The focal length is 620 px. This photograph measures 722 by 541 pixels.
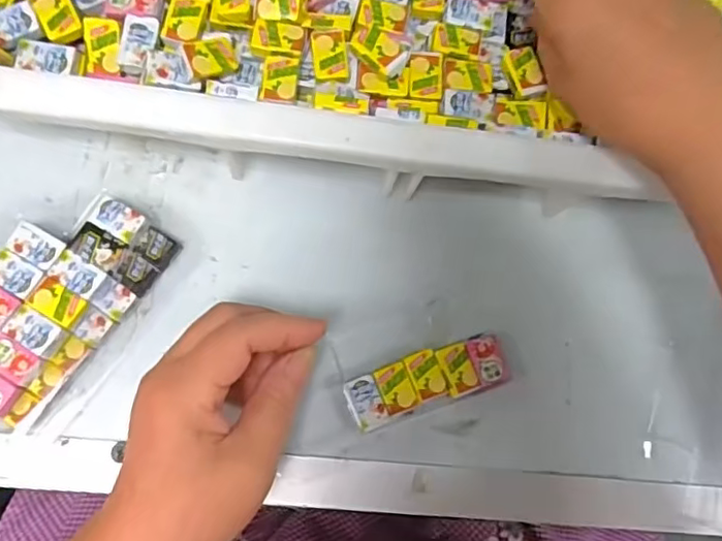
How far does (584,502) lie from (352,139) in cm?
21.9

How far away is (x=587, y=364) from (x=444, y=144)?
0.150 metres

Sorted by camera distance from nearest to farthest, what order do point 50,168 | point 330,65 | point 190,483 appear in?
point 190,483
point 330,65
point 50,168

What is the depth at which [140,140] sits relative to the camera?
1.119 feet

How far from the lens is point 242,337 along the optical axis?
0.260 meters

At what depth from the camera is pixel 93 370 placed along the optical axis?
0.313 metres

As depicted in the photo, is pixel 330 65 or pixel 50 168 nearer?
pixel 330 65

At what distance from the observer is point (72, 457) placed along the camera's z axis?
30.4 cm

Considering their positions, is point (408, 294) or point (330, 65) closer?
point (330, 65)

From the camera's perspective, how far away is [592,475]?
0.324m

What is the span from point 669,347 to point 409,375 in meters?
0.148

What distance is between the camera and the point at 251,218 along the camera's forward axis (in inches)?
13.38

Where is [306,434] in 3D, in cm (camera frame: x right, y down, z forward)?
(-2.8, 8.4, 31.7)

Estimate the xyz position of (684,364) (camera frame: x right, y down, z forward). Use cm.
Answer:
(17.9, 5.2, 34.4)

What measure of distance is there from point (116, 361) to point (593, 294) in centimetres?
26.0

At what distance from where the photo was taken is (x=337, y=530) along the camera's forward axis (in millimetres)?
382

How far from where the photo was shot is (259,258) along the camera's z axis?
0.335m

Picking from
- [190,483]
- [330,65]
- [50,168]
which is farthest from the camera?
[50,168]

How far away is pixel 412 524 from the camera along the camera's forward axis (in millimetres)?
406

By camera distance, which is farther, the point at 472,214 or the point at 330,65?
the point at 472,214

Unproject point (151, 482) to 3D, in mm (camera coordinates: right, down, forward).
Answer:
(-84, 85, 246)

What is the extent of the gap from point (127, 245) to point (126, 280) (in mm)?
19

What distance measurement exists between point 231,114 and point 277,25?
0.057 meters
